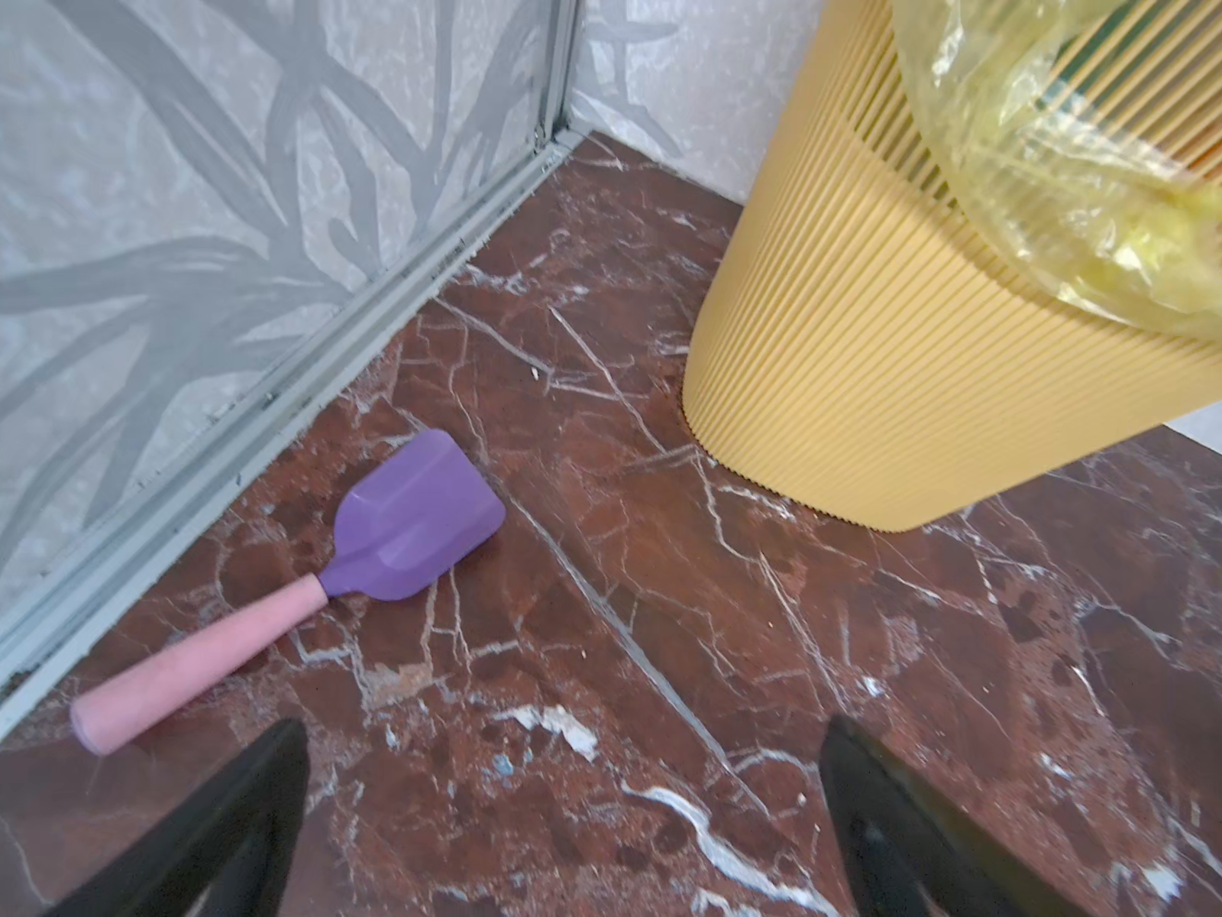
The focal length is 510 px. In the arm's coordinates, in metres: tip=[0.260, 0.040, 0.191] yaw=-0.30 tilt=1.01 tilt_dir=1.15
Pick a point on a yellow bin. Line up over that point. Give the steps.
Yellow bin: at (893, 380)
Where the gripper would land: (483, 772)
Offset right in the image ≈ 0.158 m
Offset up in the image ≈ 0.136 m
Image right, in the arm's axes = (cos(yaw), sin(yaw)) = (cos(-0.30), sin(-0.30)) = (0.955, -0.296)
Image up, in the arm's axes = (-sin(yaw), cos(yaw)) = (0.296, 0.955)
Move = offset right · image right + offset up · image up = 0.158 · (0.955, -0.296) + 0.136 · (0.296, 0.955) = (0.191, 0.083) m
New position = tip + move = (0.260, 0.040) + (0.191, 0.083) = (0.451, 0.123) m
Distance to move = √(0.191² + 0.083²) = 0.208 m
Already lined up (within 0.02 m)? 0.208 ≥ 0.02, so no
